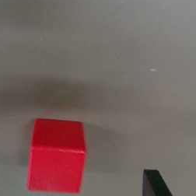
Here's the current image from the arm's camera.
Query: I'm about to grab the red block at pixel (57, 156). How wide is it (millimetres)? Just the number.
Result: 50
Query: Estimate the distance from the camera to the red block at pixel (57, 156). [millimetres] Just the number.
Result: 264
